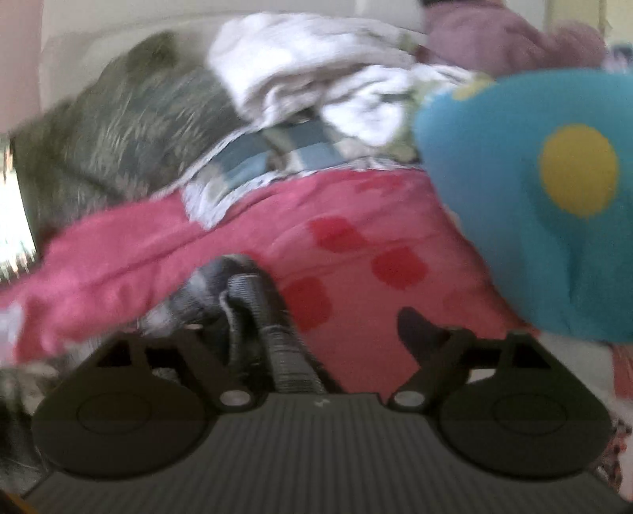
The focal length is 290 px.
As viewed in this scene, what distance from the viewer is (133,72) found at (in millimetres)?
299

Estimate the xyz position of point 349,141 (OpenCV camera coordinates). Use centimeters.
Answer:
(3.8, -13.6, 38.4)

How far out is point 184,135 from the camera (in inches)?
11.61

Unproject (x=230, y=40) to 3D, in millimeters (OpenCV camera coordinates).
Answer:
(-115, -259, 303)

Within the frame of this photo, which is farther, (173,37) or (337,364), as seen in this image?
(173,37)

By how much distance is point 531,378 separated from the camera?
0.054 m

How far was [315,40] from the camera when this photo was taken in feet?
1.035

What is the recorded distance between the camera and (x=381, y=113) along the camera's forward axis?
38.7 cm

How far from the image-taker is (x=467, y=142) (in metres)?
0.226

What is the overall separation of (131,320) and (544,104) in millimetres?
361

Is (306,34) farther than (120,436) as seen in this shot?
Yes

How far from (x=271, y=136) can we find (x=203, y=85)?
4.42 inches

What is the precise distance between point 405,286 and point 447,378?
0.623 ft

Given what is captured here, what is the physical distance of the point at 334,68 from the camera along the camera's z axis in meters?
0.334

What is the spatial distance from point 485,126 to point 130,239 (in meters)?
0.343

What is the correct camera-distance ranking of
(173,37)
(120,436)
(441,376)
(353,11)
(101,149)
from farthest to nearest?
(353,11)
(173,37)
(101,149)
(441,376)
(120,436)

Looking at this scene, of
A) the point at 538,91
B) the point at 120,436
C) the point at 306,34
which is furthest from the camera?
the point at 306,34

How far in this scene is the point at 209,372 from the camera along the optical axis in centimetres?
6.4

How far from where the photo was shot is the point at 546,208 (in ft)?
0.529

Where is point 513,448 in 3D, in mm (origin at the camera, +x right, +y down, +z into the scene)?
(35, 38, 36)

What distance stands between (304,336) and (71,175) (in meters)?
0.314

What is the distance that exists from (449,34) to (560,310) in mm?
559

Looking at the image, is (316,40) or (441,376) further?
(316,40)
